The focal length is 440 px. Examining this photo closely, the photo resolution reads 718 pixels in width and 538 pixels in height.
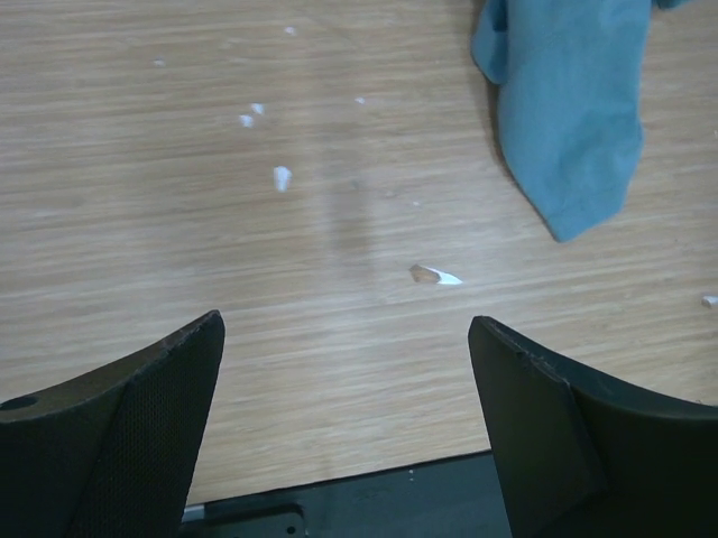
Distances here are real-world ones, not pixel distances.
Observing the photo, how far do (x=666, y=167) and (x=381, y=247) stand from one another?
22.2 centimetres

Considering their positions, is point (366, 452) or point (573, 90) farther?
point (366, 452)

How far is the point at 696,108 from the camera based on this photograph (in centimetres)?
31.8

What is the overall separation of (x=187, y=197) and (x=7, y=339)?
146mm

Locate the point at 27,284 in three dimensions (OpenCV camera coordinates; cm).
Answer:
(-20.8, 0.8, 27.3)

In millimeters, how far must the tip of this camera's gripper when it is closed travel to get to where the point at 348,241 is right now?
154

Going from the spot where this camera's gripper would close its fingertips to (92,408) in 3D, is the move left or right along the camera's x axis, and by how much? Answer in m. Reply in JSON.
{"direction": "left", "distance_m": 0.042}

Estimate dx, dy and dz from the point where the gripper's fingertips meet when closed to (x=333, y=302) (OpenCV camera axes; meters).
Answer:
(-0.015, 0.003, 0.154)

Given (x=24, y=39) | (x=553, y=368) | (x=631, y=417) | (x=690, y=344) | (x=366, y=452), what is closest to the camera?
(x=631, y=417)

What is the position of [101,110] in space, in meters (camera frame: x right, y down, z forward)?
(-0.156, -0.097, 0.263)

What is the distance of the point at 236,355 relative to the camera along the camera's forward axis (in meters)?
0.300

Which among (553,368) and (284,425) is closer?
(553,368)

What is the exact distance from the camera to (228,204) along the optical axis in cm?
28.3

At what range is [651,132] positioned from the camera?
317 millimetres

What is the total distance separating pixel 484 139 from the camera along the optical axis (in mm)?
300

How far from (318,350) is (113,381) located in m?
0.223

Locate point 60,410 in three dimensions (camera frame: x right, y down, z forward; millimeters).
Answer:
(-48, 23, 70)

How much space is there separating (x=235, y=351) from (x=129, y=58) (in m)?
0.193

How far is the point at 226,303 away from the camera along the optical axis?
0.961 ft

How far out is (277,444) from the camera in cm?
31.5

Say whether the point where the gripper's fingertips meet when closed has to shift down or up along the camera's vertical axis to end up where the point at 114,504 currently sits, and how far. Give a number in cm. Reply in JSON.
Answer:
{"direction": "down", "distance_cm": 2.5}

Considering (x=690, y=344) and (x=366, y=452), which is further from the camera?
(x=690, y=344)

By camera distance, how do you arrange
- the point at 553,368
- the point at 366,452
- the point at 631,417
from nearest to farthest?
1. the point at 631,417
2. the point at 553,368
3. the point at 366,452

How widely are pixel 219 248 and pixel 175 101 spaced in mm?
94

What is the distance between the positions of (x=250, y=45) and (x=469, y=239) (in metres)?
0.190

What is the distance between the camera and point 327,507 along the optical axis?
328mm

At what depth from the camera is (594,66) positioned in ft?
0.860
